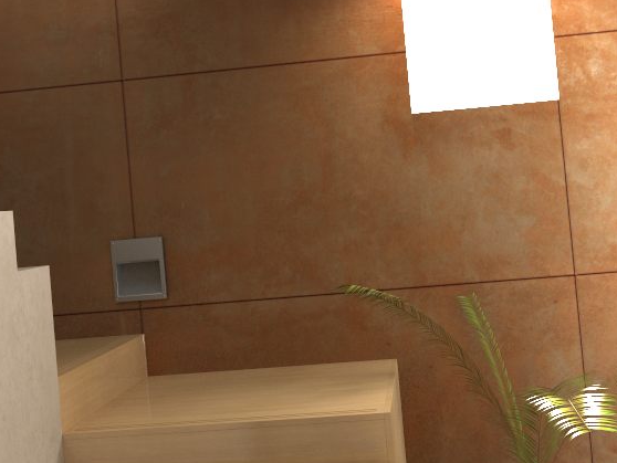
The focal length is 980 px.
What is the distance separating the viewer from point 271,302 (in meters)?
4.11

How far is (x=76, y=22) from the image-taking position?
4.16 metres

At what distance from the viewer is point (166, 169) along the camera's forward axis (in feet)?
13.6

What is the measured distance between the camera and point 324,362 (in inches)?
161

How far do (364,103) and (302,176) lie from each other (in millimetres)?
397

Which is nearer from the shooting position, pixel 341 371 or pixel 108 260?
pixel 341 371

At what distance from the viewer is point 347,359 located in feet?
13.4

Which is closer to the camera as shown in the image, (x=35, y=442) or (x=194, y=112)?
(x=35, y=442)

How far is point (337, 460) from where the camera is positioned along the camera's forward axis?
3.09m

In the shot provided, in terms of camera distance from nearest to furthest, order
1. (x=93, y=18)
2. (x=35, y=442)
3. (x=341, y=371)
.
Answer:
(x=35, y=442), (x=341, y=371), (x=93, y=18)

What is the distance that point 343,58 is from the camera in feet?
13.2

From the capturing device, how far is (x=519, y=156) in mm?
3975

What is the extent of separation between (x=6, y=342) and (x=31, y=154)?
156cm

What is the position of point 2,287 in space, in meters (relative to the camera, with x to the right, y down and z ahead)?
(-0.87, 0.16, 2.82)

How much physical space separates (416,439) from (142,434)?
1.34m

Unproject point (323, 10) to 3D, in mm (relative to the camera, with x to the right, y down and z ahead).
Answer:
(62, -922, 4041)

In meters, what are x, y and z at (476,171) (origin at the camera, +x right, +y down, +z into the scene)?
(0.69, -0.24, 4.00)

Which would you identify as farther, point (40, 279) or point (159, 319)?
point (159, 319)

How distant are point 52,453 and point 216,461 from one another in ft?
1.66

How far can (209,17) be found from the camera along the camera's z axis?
410 cm

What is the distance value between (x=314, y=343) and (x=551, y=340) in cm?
96

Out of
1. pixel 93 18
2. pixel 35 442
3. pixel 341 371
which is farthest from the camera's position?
pixel 93 18

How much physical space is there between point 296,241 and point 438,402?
0.88 m
